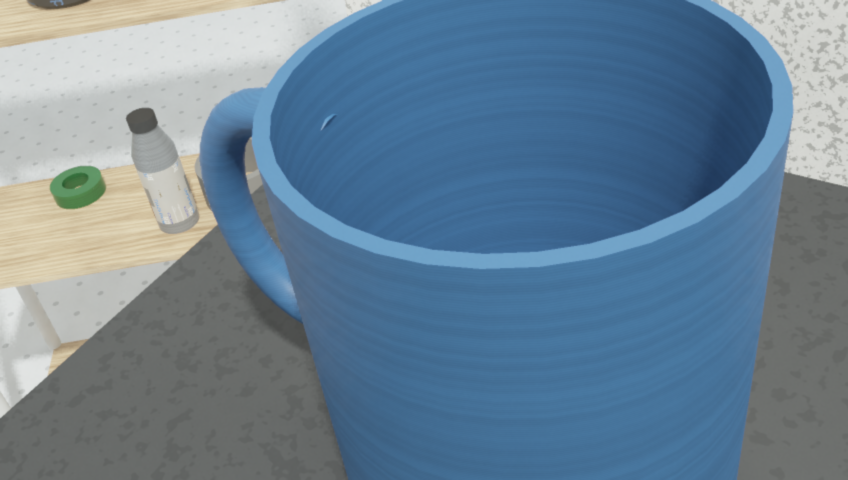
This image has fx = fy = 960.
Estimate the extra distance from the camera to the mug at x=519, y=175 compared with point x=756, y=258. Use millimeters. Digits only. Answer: 75
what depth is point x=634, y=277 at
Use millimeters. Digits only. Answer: 132
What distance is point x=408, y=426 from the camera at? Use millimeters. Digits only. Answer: 160
